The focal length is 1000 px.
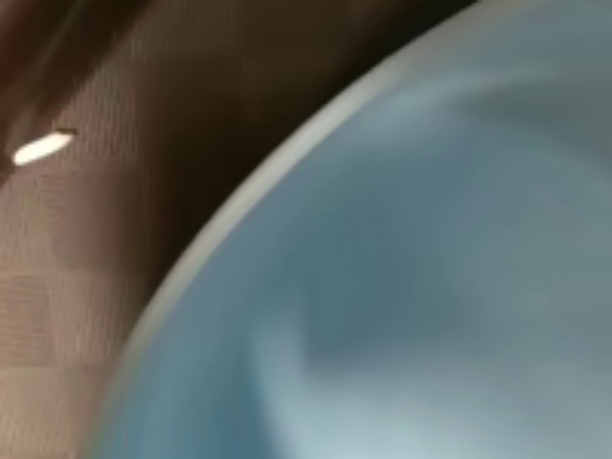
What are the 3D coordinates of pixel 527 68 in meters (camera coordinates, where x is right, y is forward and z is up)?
(0.021, 0.107, 0.016)

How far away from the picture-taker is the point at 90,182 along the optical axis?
119mm

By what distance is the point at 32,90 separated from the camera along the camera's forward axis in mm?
113

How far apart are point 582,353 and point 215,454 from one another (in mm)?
45

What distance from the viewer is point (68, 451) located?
12.6cm

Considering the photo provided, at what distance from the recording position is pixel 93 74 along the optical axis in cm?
11.6

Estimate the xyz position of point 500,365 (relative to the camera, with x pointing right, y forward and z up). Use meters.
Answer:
(0.022, 0.122, -0.016)

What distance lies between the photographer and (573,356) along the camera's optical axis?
124mm

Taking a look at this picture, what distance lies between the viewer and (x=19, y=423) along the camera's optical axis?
0.125 meters

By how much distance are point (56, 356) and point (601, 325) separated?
6.5 cm

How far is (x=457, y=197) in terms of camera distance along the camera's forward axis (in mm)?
114

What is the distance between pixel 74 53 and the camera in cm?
11.4

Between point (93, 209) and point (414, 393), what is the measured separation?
1.74 inches

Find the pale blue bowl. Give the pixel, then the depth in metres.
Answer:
(576, 384), 0.125 metres
